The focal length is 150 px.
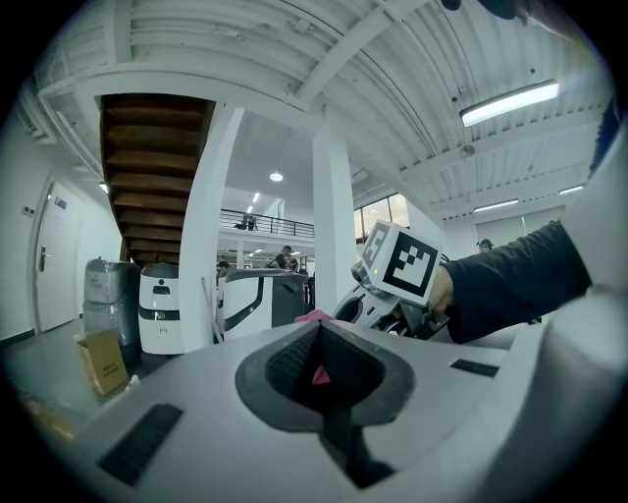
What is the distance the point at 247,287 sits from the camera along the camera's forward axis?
3.441ft

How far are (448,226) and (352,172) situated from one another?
4.05 metres

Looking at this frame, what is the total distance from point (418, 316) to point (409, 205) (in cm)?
635.7

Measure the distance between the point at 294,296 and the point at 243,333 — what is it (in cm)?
50.0

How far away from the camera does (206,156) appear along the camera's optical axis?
0.74 meters

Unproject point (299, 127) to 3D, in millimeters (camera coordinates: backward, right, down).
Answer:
(-1166, -164, -1132)

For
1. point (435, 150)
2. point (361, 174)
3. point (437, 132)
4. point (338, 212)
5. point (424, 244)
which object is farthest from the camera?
point (361, 174)

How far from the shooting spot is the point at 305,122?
3.666 ft

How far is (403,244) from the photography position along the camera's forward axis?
0.13m

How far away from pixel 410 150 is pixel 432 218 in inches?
104.83

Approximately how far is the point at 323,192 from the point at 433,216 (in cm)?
391.1

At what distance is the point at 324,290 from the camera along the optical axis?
1.01m

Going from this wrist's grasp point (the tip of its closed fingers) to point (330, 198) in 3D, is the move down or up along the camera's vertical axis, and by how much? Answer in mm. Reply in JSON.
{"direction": "up", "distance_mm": 399}

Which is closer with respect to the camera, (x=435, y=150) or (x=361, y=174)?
(x=435, y=150)

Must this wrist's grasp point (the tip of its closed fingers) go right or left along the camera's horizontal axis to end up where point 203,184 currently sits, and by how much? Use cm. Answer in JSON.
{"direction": "left", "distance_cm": 69.5}

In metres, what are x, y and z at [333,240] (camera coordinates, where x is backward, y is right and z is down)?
(-0.968, 0.104, -0.049)

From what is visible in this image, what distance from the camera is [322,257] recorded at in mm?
1053

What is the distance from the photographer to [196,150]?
110.5 cm

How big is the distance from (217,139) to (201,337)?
1290 mm

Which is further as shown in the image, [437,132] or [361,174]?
[361,174]

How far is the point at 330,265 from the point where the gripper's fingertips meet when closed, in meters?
0.87

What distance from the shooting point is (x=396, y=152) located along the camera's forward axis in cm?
172.7

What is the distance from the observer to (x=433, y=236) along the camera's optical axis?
14.519 ft

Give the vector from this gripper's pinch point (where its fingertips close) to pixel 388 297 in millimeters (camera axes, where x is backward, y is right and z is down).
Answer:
(-42, 71, 2)

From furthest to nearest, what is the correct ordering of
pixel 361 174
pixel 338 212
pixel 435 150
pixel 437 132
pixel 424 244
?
pixel 361 174 → pixel 435 150 → pixel 437 132 → pixel 338 212 → pixel 424 244

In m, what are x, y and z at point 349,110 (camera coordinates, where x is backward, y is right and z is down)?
(-1.182, 0.333, -1.407)
